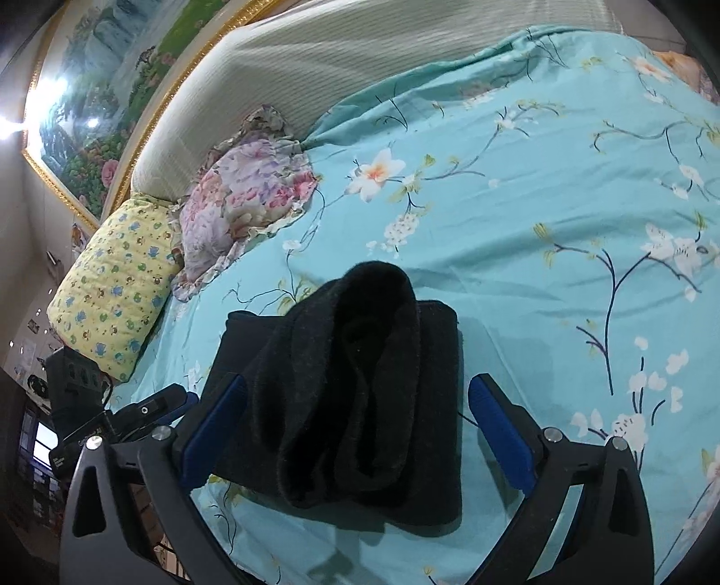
distance camera the surface at x=254, y=290
[centimetres] Number only. Answer: 41.1
Pick the nearer of the surface at x=340, y=357 and the surface at x=192, y=344. Answer: surface at x=340, y=357
Quick one: depth of the surface at x=389, y=371, in centimetres? Number only. Answer: 12.3
farther from camera: the surface at x=187, y=138 or the surface at x=553, y=131? Answer: surface at x=187, y=138
From this vantage point, how far off is the surface at x=193, y=340, in centimetres? Number only. Answer: 46.2
How far is the surface at x=187, y=138 located from the surface at x=254, y=290, in centimetres? Number only. Answer: 46.1
From the surface at x=340, y=357, how far is the surface at x=389, y=371, in centimetres? Number only. Answer: 2.4
How much is the distance from the surface at x=553, y=131 to the surface at x=193, y=340, in centimetres? Number only. Answer: 63.7
